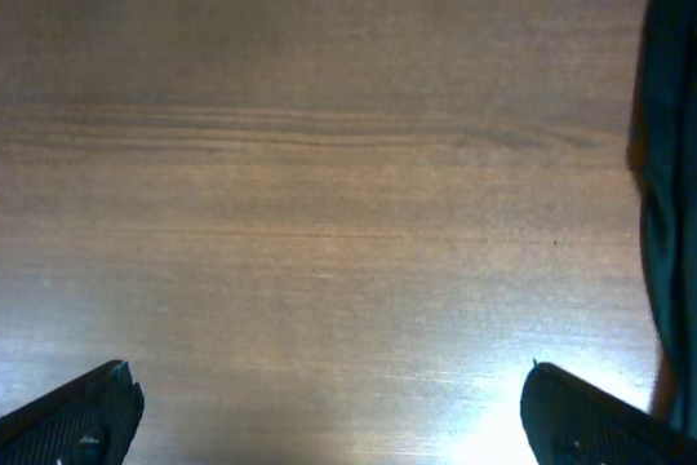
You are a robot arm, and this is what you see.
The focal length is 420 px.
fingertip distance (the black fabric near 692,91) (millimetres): 354
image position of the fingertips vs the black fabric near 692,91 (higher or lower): lower
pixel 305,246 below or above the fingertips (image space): above
